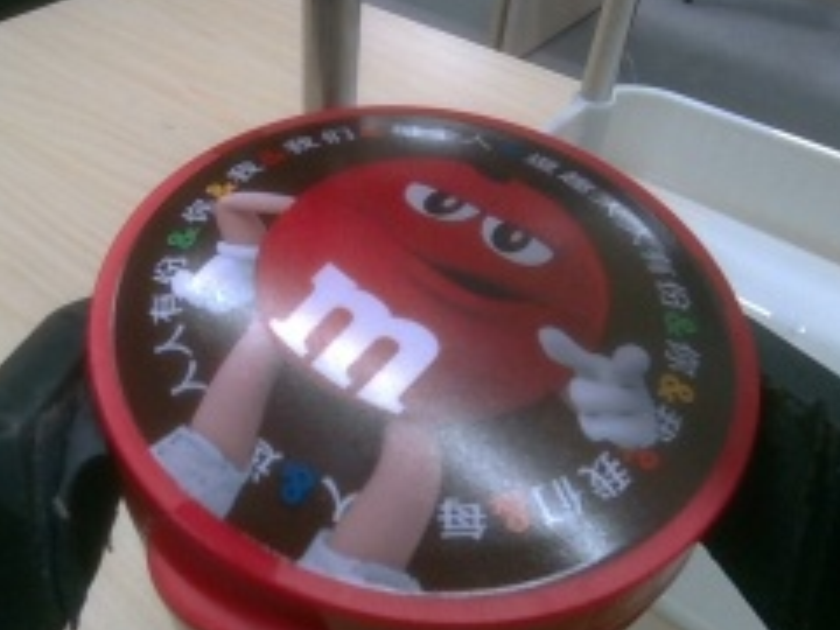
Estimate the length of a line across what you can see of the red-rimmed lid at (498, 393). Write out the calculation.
Real span ~ 6.1 cm
Opposite edges: (96, 393), (754, 393)
Span in pixels = 754 - 96 = 658 px
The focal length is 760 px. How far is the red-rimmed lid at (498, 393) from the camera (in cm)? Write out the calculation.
Depth = focal length * real span / span in pixels = 760 * 6.1 / 658 = 7.0 cm
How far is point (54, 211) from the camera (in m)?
0.36
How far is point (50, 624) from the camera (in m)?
0.07
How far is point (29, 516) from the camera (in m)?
0.07
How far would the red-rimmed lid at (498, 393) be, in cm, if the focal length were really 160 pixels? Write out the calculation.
Depth = focal length * real span / span in pixels = 160 * 6.1 / 658 = 1.5 cm
